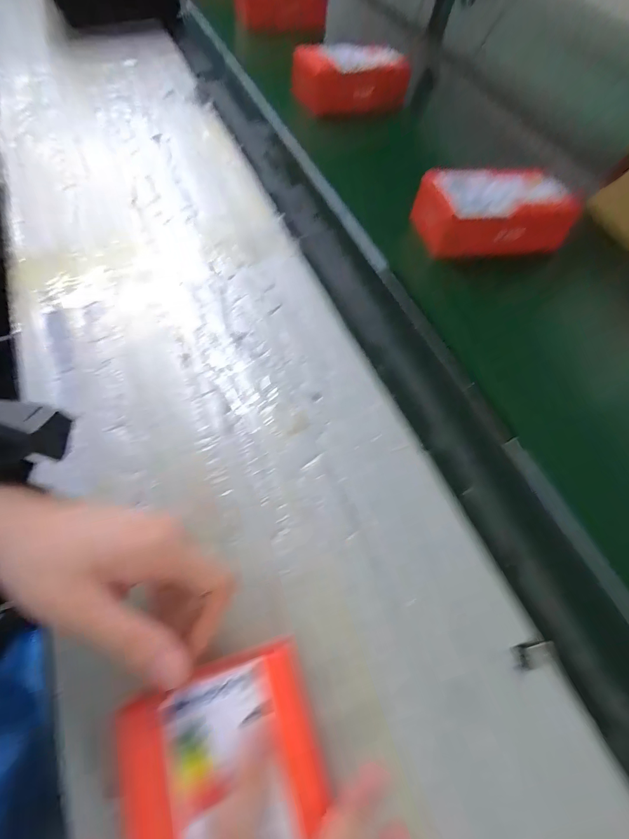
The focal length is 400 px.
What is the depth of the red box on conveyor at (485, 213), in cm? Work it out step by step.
Edges: (410, 213), (580, 213)
True size ≈ 21.8 cm
Size in pixels = 580 - 410 = 170 px
Depth = focal length × true size / size in pixels = 400 × 21.8 / 170 = 51.3 cm
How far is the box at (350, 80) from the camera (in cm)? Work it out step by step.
Edges: (290, 78), (410, 75)
True size ≈ 20.7 cm
Size in pixels = √((410 - 290)² + (78 - 75)²) = 120 px
Depth = focal length × true size / size in pixels = 400 × 20.7 / 120 = 69.0 cm
